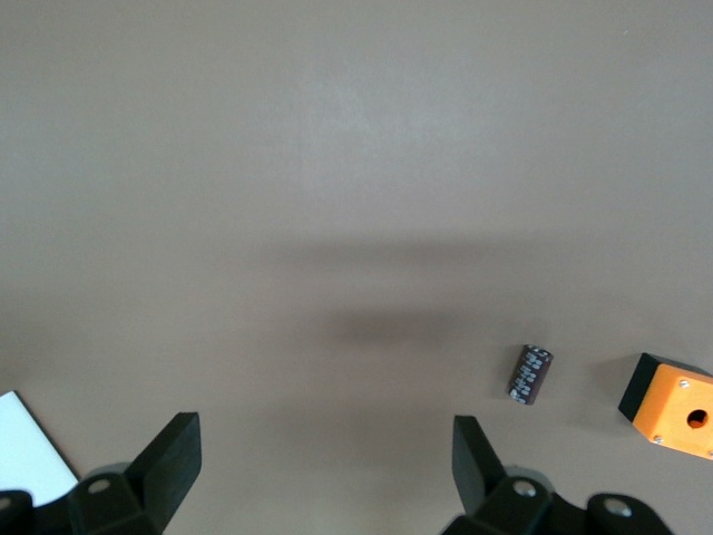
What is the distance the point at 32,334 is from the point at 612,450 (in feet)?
2.39

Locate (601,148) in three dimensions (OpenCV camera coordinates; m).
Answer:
(0.253, -0.126, 0.448)

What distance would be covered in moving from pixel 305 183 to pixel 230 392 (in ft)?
0.90

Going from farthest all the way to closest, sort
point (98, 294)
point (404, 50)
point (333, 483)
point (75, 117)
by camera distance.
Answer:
point (333, 483), point (98, 294), point (75, 117), point (404, 50)

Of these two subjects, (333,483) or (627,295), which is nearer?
(627,295)

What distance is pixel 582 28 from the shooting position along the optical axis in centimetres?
42.5

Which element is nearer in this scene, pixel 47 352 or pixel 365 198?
pixel 365 198

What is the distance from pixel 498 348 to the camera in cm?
50.0

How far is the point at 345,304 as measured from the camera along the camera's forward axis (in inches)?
19.70

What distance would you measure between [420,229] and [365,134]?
0.12 meters

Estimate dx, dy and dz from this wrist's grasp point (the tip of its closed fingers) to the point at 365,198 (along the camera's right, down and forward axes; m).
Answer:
(0.018, -0.137, 0.309)

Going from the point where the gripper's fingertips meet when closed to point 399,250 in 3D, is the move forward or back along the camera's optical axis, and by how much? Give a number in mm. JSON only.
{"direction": "forward", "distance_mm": 319}

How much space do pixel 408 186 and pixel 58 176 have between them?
399mm

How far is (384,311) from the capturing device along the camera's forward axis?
49.9cm

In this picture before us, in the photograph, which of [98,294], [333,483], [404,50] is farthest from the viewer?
[333,483]

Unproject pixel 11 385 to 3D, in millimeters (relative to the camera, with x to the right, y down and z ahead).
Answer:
(-449, 150, 552)

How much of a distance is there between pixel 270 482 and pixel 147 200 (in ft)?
1.26

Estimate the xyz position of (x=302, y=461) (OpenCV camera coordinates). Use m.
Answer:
(-0.073, 0.246, 0.548)

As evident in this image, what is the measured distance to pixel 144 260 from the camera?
0.51 meters

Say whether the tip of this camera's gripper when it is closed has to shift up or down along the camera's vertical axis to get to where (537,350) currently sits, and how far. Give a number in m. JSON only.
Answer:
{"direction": "down", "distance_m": 0.031}

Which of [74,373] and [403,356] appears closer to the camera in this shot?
[403,356]

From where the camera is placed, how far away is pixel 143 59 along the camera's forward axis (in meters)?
0.46

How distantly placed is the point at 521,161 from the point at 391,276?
0.19 meters

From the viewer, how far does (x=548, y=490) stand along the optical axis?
0.10 metres

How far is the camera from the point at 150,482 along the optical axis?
0.12 m

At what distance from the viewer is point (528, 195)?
462mm

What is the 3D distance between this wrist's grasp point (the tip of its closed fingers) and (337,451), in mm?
415
